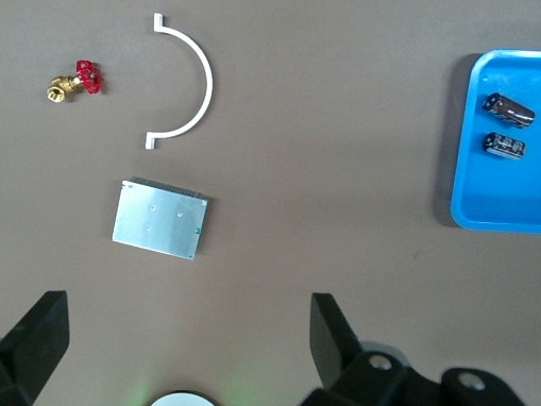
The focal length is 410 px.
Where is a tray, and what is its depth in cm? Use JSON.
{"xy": [499, 192], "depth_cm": 62.9}
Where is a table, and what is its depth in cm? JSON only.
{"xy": [190, 347], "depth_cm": 69.9}
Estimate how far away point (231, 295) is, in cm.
68.0
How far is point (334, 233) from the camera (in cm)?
65.3
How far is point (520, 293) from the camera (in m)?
0.658
